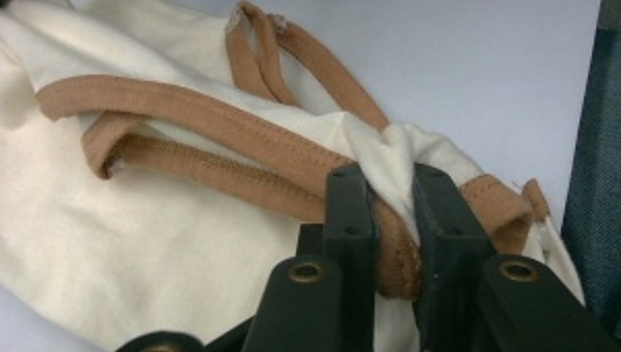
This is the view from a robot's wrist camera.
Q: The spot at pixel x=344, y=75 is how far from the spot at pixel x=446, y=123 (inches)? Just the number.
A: 1.7
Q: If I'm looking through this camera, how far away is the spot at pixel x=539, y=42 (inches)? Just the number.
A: 6.6
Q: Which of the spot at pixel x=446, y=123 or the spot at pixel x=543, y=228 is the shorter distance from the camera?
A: spot at pixel x=543, y=228
